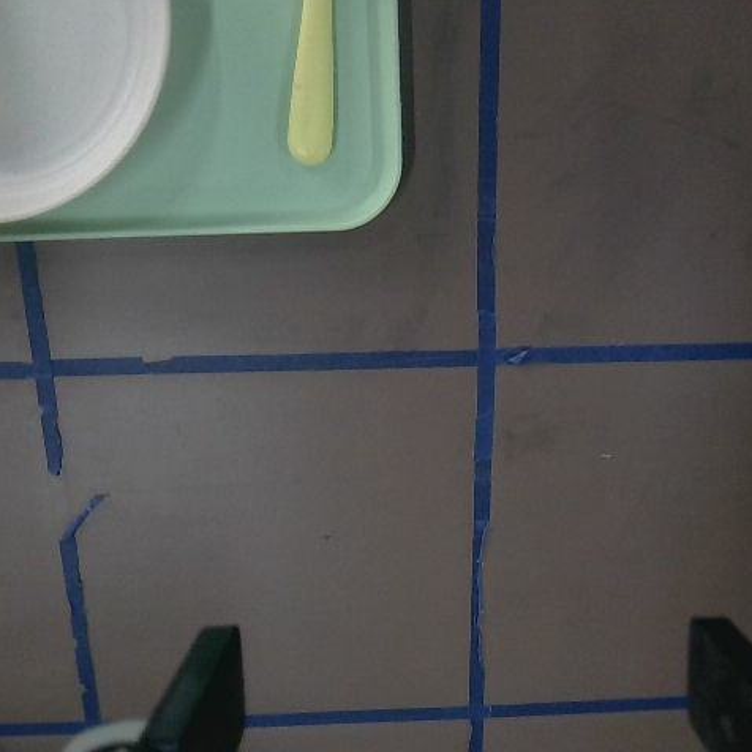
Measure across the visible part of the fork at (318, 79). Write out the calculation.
Actual size: about 2.0 cm
Edges: (293, 79), (334, 79)
Size in the image = 334 - 293 = 41 px
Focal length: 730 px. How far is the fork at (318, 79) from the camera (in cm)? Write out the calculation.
Distance = focal length * actual size / size in the image = 730 * 2.0 / 41 = 35.6 cm
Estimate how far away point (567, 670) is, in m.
0.468
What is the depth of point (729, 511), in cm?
44.3
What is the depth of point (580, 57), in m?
0.368
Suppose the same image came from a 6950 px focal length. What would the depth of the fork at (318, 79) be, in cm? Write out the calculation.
Distance = focal length * actual size / size in the image = 6950 * 2.0 / 41 = 339.0 cm
